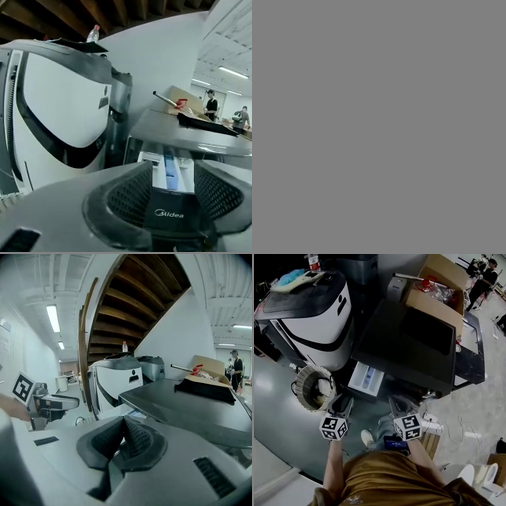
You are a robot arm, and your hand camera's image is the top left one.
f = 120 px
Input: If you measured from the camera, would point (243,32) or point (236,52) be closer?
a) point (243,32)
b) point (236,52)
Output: a
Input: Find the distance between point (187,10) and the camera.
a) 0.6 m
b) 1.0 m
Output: b
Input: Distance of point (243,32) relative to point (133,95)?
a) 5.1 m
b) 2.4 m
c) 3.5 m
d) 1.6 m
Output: b
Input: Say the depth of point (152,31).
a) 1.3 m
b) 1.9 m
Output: a
